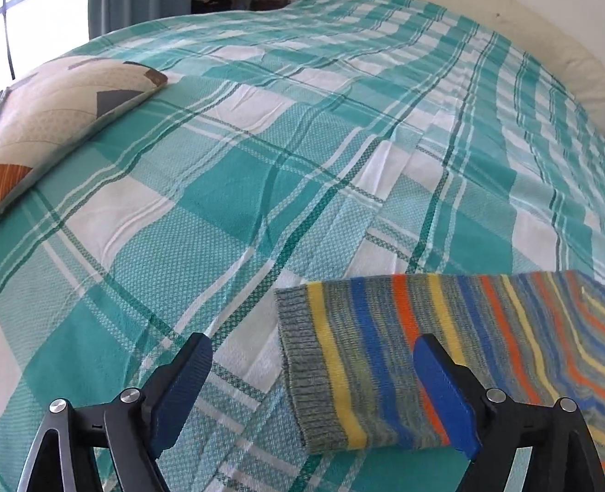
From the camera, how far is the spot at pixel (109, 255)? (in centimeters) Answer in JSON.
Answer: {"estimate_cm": 16.2}
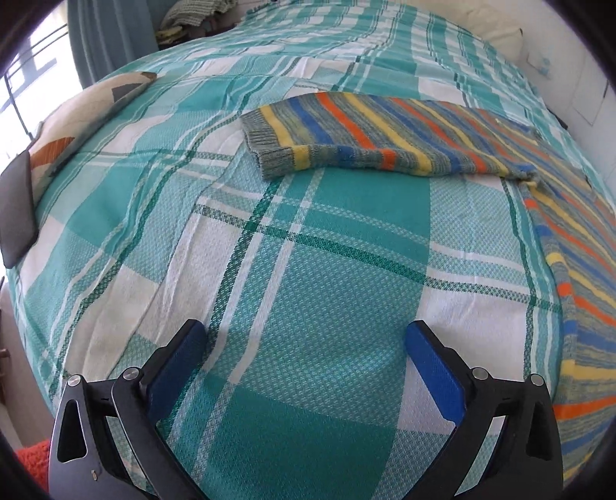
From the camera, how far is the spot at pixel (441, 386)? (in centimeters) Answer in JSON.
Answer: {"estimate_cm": 6.4}
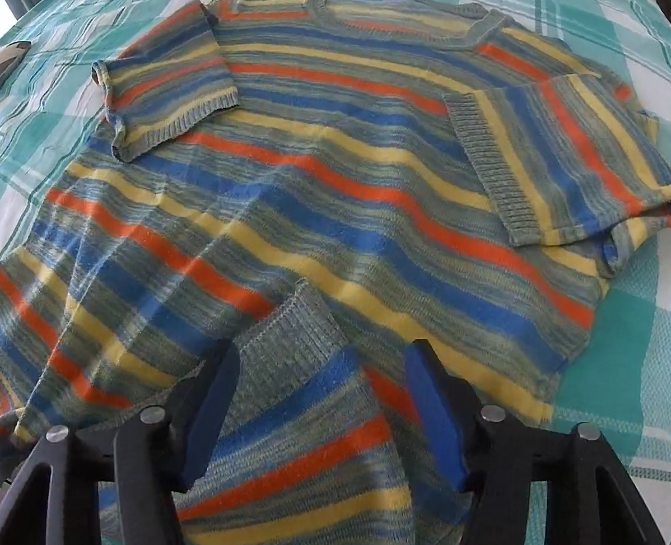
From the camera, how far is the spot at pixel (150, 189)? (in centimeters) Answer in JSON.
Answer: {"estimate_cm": 18.4}
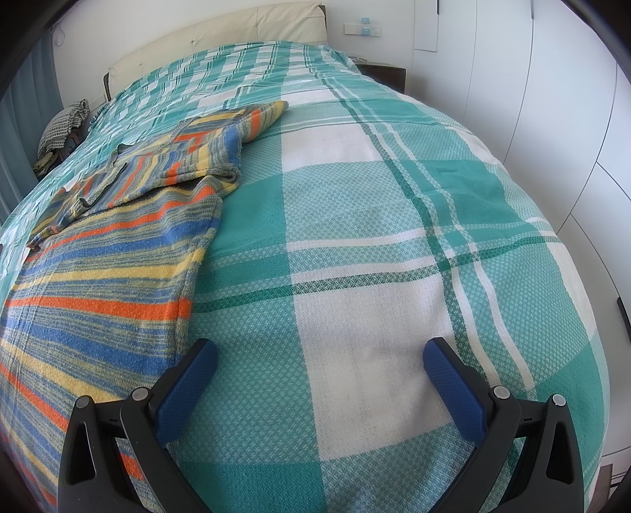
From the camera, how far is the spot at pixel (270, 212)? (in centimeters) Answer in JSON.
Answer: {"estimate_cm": 14.0}
